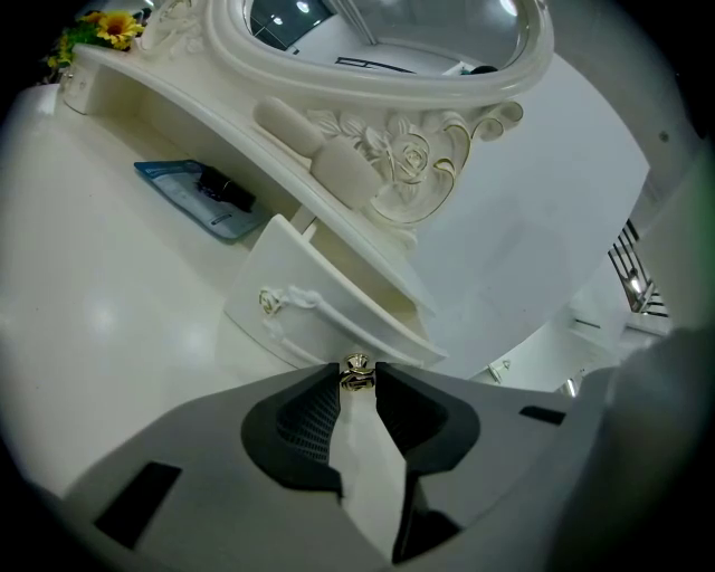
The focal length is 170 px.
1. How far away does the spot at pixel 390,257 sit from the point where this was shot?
15.9 centimeters
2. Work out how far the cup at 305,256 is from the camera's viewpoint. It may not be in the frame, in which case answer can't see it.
can't see it
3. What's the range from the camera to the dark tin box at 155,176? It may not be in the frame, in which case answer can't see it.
can't see it
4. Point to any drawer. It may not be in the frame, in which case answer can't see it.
335,297
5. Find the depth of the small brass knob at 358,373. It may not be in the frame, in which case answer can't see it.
10.1 centimeters
